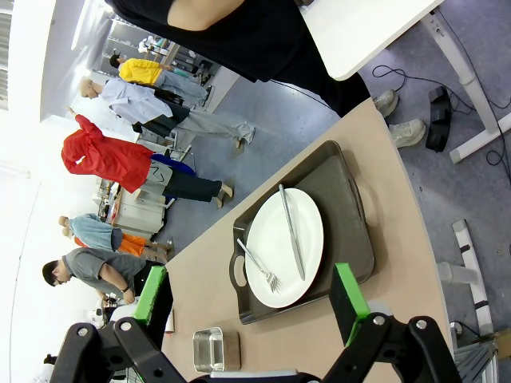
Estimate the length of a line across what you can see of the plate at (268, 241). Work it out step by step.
True size ≈ 25.4 cm
Edge pixels: (278, 307), (290, 189)
Size in pixels = √((290 − 278)² + (307 − 189)²) = 119 px
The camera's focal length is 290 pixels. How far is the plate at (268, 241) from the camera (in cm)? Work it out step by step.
Distance from the camera = focal length × true size ÷ size in pixels = 290 × 25.4 ÷ 119 = 61.9 cm
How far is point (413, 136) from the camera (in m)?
1.304
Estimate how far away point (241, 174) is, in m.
2.669
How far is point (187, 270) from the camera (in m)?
1.064
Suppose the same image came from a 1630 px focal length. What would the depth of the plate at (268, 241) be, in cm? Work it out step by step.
Distance from the camera = focal length × true size ÷ size in pixels = 1630 × 25.4 ÷ 119 = 347.9 cm
